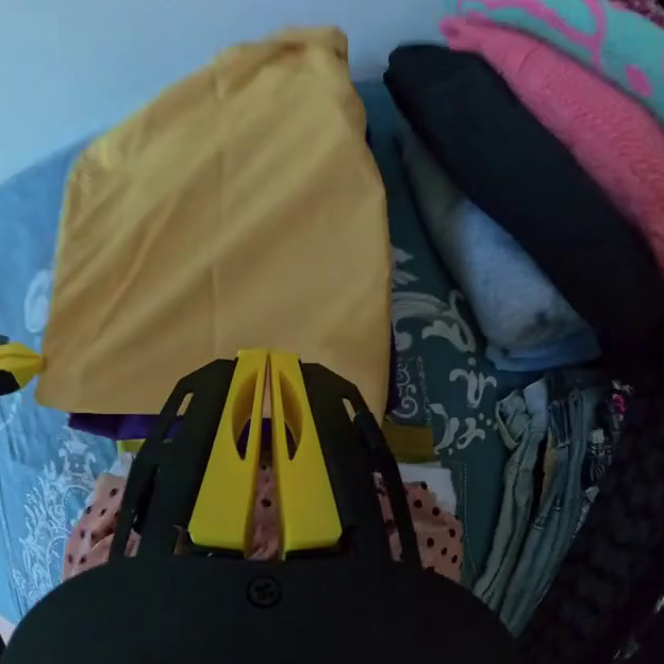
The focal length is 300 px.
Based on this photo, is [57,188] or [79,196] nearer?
[79,196]

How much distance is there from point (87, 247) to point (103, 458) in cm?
33.2

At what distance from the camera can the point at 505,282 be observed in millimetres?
319

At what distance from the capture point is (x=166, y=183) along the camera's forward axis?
284 millimetres

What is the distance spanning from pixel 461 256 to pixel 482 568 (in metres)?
0.451

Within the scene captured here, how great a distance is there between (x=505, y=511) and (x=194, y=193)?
577 millimetres

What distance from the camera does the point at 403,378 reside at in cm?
40.8

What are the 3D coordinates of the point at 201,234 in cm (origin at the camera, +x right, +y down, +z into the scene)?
(-12.9, -10.3, 27.6)

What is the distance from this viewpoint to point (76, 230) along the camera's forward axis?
0.952 feet

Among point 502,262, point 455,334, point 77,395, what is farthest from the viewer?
point 455,334

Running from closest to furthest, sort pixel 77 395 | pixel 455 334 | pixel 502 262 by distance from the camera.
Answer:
pixel 77 395, pixel 502 262, pixel 455 334

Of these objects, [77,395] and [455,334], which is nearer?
[77,395]

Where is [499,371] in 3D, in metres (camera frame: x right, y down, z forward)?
(0.255, 0.053, 0.418)

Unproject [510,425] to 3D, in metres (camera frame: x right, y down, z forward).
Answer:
(0.267, 0.125, 0.389)

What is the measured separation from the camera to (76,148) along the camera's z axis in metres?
0.489

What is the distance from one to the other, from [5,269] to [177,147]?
0.601 meters

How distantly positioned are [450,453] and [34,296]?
82.4cm

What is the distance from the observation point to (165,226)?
0.907ft

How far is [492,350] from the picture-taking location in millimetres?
392

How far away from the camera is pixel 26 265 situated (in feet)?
1.389

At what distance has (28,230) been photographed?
0.439 m

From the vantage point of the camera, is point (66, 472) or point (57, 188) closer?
point (66, 472)

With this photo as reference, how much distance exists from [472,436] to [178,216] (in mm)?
472
